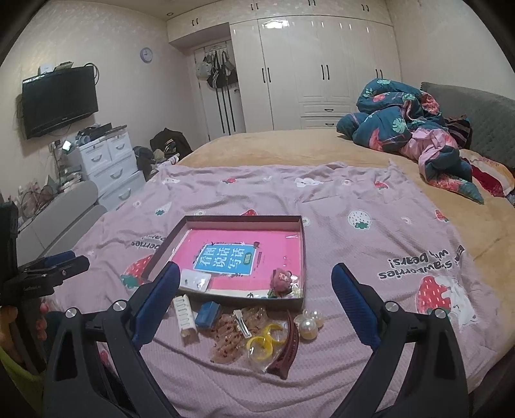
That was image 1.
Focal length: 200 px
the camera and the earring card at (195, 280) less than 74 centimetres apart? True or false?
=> True
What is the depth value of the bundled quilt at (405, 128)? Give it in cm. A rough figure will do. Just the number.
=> 77
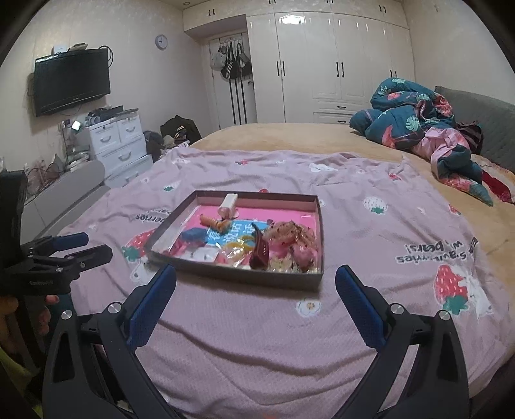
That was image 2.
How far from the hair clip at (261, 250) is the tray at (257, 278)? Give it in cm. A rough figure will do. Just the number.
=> 5
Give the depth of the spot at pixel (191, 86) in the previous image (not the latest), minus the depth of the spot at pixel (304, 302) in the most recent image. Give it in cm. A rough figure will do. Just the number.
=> 264
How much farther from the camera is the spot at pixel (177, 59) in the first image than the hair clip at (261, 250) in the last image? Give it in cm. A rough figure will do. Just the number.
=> 203
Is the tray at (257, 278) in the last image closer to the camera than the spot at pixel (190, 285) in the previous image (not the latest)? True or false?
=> True
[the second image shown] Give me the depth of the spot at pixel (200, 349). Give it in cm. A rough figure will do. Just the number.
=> 20
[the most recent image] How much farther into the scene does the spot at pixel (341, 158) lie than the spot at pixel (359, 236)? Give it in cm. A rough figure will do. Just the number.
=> 32
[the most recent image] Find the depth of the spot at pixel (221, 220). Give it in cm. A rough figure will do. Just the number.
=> 43
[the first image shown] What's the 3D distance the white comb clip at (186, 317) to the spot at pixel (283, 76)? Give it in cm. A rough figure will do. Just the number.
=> 279
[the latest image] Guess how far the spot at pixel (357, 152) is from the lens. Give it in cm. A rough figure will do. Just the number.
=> 83
